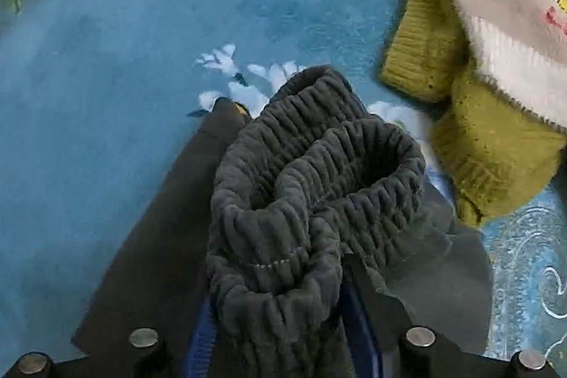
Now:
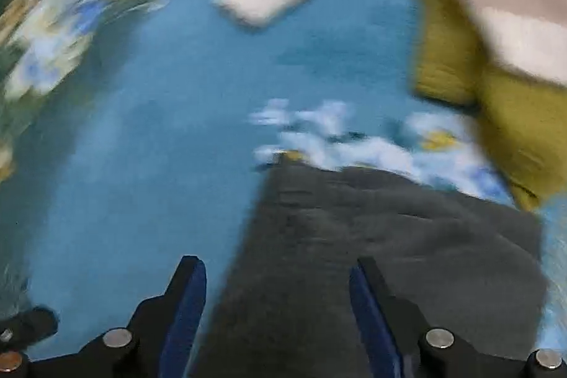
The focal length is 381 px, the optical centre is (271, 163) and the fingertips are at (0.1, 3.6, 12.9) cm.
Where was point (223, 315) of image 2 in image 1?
[119, 269]
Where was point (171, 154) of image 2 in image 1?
[97, 78]
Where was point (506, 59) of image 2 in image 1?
[488, 71]
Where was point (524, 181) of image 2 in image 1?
[472, 193]
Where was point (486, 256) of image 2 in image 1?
[437, 260]
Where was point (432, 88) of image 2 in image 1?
[399, 78]
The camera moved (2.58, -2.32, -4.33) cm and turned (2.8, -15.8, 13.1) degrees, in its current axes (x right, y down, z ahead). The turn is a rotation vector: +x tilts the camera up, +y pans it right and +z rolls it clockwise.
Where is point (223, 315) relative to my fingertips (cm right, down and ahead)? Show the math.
In image 1: (119, 269)
Lens distortion: too large to triangulate
Depth by eye ≈ 29.2 cm
Right of the camera ≈ -3.9 cm
Down from the camera ≈ 12.3 cm
From the fingertips = (right, down, depth) - fingertips = (-3.9, 12.3, 29.2) - (0.1, 3.6, 12.9) = (-4.0, 8.7, 16.3) cm
Between the fingers? no
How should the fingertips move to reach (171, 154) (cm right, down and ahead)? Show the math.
In image 1: (97, 78)
Lens distortion: too large to triangulate
Depth by eye ≈ 36.7 cm
Right of the camera ≈ -9.8 cm
Down from the camera ≈ -0.9 cm
From the fingertips = (right, down, depth) - fingertips = (-9.8, -0.9, 36.7) - (0.1, 3.6, 12.9) = (-9.9, -4.5, 23.8) cm
Between the fingers? no
